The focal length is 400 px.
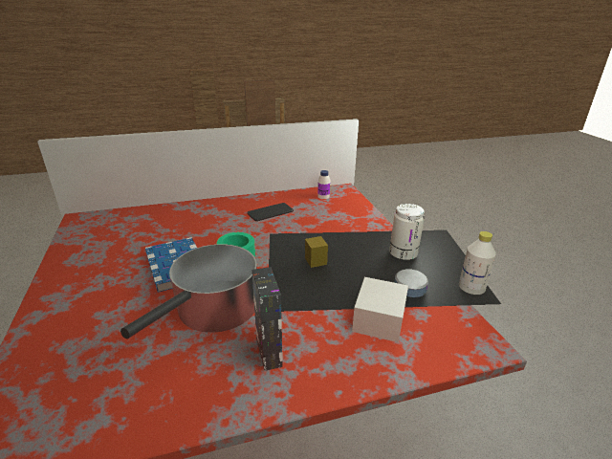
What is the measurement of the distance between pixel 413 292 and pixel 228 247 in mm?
486

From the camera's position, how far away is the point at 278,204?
1484 mm

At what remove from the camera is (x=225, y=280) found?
3.552 feet

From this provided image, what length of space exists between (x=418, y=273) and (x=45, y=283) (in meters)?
0.989

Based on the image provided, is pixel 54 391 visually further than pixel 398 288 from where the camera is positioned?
No

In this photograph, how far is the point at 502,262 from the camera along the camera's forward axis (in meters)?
2.579

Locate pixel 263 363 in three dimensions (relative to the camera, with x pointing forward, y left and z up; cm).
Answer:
(82.3, 8.7, -27.4)

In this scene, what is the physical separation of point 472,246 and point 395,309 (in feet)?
0.960

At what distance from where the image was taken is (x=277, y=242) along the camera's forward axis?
4.148ft

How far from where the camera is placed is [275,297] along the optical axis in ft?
2.430

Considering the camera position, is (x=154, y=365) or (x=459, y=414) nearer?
(x=154, y=365)

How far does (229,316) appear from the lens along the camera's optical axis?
0.910 m

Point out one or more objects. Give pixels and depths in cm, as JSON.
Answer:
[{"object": "block", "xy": [316, 251], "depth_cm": 112.6}, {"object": "can", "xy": [413, 282], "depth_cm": 103.3}, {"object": "jar", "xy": [406, 231], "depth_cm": 113.3}, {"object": "box", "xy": [268, 317], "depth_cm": 75.9}]

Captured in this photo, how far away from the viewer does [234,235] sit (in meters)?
1.208

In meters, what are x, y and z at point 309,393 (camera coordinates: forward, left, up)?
(0.779, -0.006, -0.317)

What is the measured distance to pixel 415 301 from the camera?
1.022 metres

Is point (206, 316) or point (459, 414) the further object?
point (459, 414)

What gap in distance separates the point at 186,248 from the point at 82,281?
0.282m
